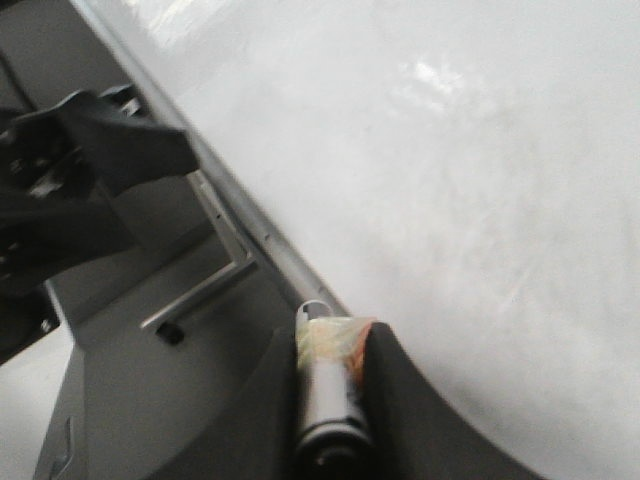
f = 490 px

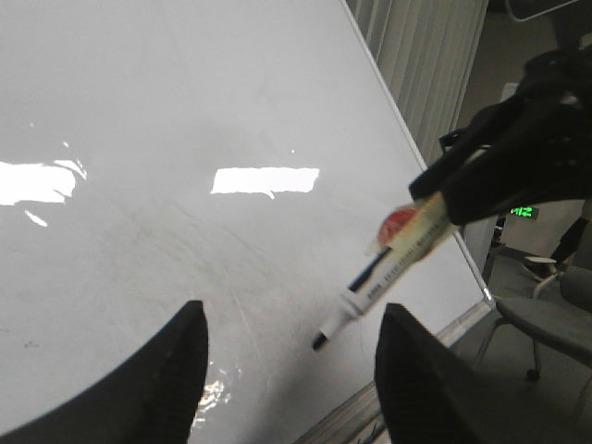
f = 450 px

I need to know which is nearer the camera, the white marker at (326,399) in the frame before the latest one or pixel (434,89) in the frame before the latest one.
The white marker at (326,399) in the frame before the latest one
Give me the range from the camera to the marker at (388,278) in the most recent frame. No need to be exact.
21 centimetres
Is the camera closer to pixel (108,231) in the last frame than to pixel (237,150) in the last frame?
Yes
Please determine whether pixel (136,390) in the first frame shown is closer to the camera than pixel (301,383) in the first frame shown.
No
